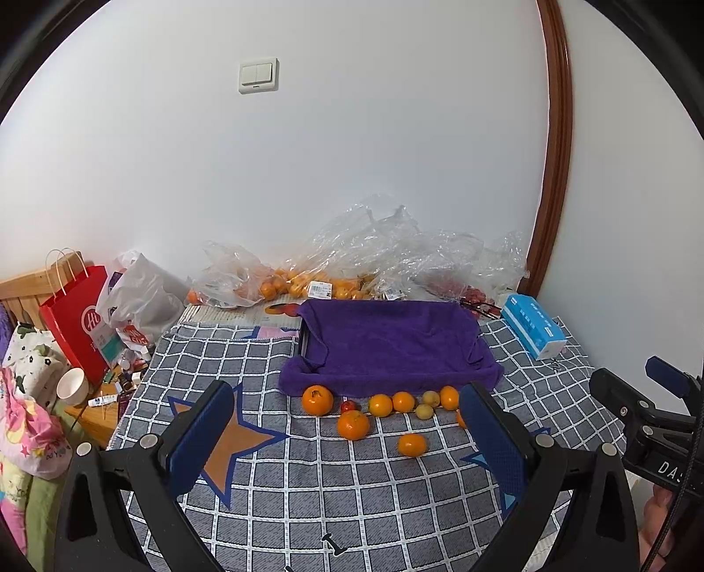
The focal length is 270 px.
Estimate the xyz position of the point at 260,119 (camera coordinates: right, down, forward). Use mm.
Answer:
(-190, -408, 470)

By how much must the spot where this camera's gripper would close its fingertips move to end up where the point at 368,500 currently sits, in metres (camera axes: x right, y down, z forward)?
(0.025, 0.186, 0.117)

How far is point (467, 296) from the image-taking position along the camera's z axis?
1.958 feet

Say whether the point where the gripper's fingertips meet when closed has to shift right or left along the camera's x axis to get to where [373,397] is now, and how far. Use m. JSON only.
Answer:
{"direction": "right", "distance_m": 0.037}

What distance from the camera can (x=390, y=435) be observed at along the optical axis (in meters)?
0.33

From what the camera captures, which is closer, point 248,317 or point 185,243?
point 248,317

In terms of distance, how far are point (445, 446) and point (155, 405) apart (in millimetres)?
430

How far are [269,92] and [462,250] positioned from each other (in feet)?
1.75

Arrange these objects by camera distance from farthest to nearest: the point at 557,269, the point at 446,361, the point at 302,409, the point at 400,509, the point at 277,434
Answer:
the point at 557,269
the point at 446,361
the point at 302,409
the point at 277,434
the point at 400,509

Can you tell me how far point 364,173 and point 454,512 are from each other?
64.3 cm

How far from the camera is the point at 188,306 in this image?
0.56 meters

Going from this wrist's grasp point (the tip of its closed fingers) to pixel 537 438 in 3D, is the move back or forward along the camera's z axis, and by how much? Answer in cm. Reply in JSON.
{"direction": "back", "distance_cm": 6.7}

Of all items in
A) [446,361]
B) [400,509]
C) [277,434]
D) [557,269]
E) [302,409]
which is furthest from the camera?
[557,269]

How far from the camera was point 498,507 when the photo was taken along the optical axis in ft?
0.74

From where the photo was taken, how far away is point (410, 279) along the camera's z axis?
56.6cm

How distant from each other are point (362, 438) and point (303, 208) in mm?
497

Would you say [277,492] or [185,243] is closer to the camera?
[277,492]

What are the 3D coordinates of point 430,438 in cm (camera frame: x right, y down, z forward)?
(11.5, 18.3, 32.9)

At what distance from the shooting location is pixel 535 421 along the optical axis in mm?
323

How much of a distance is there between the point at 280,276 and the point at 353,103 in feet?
1.45

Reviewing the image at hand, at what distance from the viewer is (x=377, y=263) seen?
1.961 feet

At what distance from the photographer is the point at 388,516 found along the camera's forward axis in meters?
0.23

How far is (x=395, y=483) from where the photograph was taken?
0.27 m

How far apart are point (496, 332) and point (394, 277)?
257 millimetres

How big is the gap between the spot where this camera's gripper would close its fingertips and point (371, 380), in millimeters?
261

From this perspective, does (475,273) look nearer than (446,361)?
No

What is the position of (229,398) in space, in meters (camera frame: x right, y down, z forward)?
(-0.048, 0.038, 0.098)
